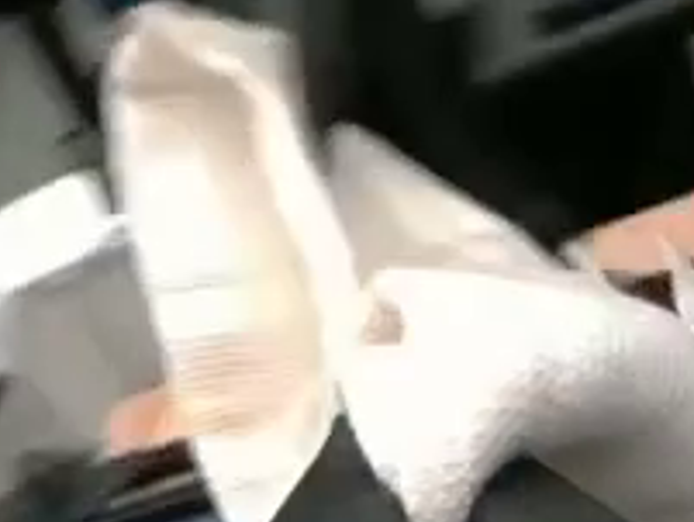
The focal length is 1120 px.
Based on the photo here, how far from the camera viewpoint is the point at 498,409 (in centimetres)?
9.6

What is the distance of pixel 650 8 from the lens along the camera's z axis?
3.658 feet

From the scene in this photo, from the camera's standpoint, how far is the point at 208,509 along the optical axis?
0.840 metres

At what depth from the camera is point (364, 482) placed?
8.9 cm

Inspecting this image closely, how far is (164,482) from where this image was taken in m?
0.864

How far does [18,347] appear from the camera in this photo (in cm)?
199.0
